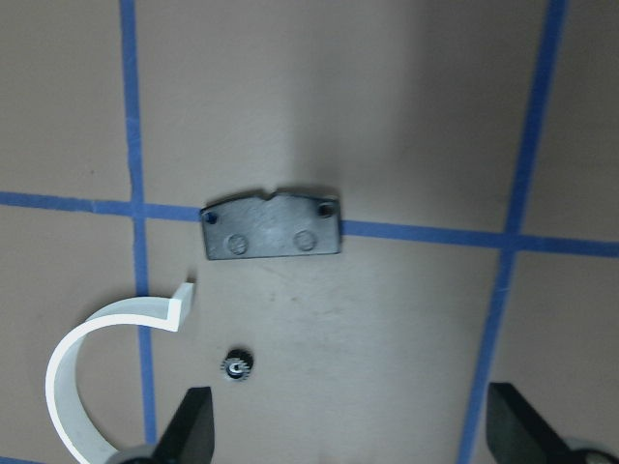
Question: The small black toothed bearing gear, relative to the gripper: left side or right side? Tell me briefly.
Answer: Left.

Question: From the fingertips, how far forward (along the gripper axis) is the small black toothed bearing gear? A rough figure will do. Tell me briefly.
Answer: 0.16 meters.

